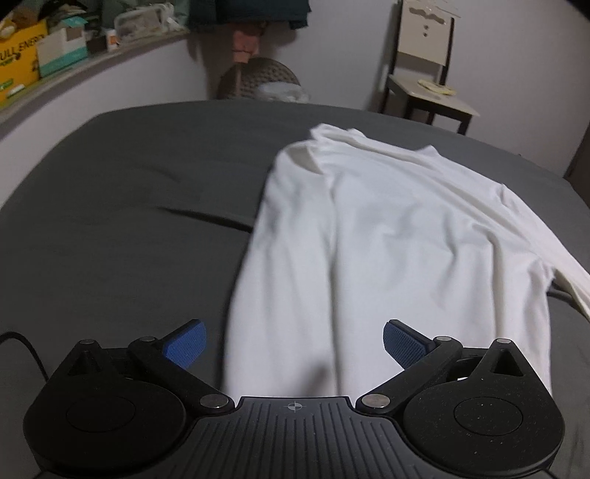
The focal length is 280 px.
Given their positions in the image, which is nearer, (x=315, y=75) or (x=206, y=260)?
(x=206, y=260)

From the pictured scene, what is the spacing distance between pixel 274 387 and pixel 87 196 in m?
0.353

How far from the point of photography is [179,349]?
0.346ft

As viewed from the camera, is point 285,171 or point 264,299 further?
point 285,171

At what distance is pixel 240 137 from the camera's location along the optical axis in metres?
0.421

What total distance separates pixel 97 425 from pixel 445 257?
323 mm

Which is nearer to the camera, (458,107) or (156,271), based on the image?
(156,271)

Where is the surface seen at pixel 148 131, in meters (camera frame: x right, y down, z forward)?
(-0.281, -0.236, 0.431)

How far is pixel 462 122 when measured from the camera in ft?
3.837

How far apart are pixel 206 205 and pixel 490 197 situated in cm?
44.4

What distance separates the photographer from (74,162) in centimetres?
36.2

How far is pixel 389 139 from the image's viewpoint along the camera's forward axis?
473 mm

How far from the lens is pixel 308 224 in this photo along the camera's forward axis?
0.922 feet

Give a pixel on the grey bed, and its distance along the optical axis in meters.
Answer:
(129, 221), 0.280 meters

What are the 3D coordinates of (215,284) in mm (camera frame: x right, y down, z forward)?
(-74, 24, 241)

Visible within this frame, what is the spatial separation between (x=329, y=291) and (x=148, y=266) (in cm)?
17.3

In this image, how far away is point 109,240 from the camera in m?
0.259

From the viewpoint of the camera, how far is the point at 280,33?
4.043 feet
